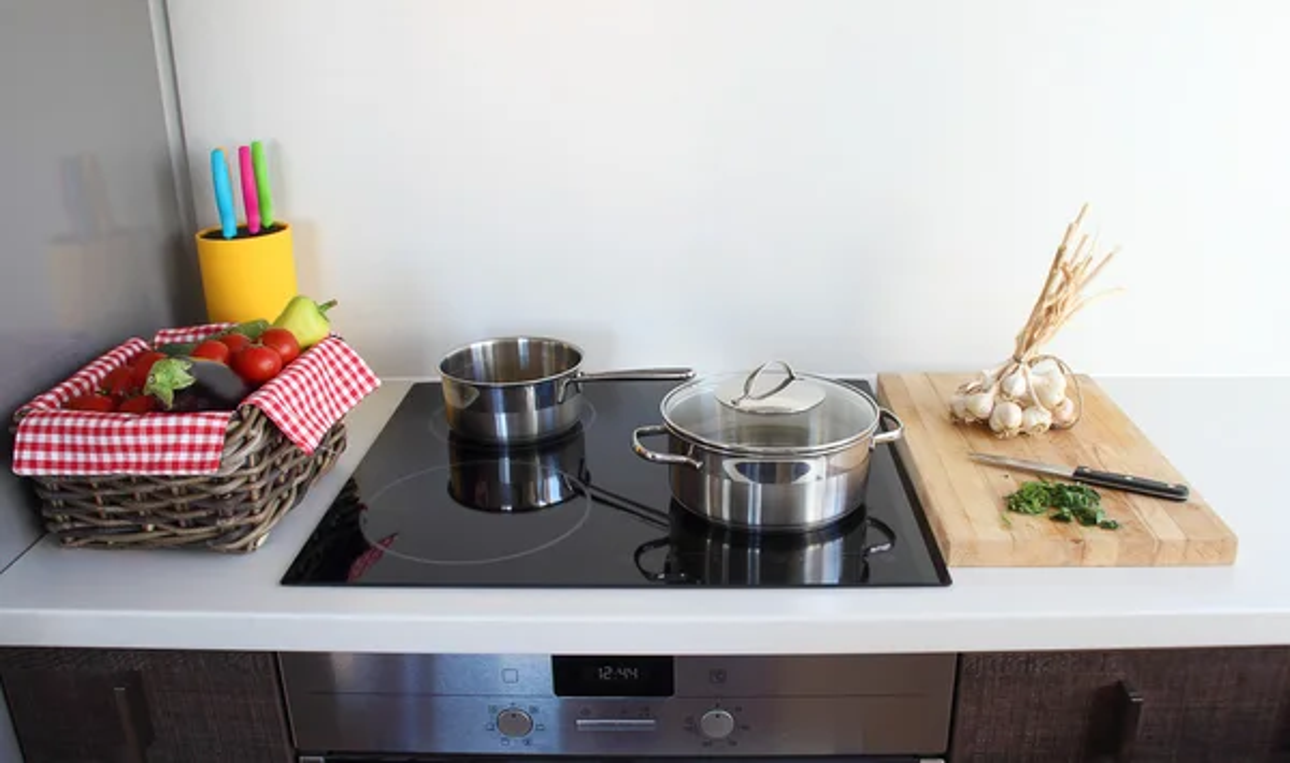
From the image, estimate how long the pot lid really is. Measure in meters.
0.22
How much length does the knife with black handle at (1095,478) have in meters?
0.22
